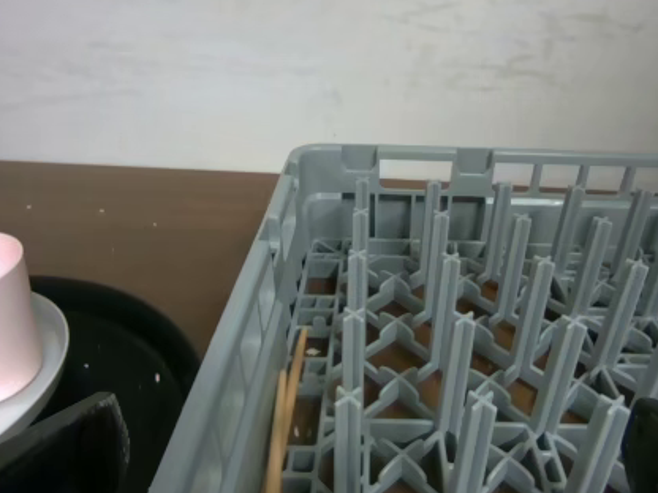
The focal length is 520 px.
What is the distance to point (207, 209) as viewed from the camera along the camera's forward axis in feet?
1.824

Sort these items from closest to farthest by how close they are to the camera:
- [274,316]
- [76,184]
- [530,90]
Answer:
[274,316]
[530,90]
[76,184]

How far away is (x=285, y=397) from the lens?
0.301 metres

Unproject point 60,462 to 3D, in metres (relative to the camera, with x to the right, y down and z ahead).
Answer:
(-0.040, 0.032, 0.080)

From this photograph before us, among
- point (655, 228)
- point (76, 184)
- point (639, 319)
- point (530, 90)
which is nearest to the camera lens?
point (639, 319)

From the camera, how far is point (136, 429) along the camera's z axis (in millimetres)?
301

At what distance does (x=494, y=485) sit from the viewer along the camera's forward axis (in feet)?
0.853

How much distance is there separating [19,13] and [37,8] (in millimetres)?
22

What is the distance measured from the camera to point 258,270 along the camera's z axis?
26.7 centimetres

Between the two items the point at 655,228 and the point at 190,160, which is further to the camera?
the point at 190,160

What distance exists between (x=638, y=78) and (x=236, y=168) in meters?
0.471

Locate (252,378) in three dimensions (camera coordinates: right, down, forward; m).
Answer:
(-0.037, 0.064, 0.254)

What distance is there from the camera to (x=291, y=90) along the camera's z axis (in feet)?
1.922

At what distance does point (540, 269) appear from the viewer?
0.953 ft

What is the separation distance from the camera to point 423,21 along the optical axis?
0.529 meters

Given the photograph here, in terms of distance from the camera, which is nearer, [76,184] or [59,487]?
[59,487]

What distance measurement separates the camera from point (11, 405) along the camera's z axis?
0.313m

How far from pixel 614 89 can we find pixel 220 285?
0.461 metres

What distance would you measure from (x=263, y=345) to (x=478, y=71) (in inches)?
16.29

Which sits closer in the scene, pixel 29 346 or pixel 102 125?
pixel 29 346

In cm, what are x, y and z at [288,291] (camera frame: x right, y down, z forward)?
(-2.7, 3.0, 35.4)

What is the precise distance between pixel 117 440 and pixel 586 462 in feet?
0.648

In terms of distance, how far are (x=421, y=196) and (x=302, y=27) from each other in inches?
9.54
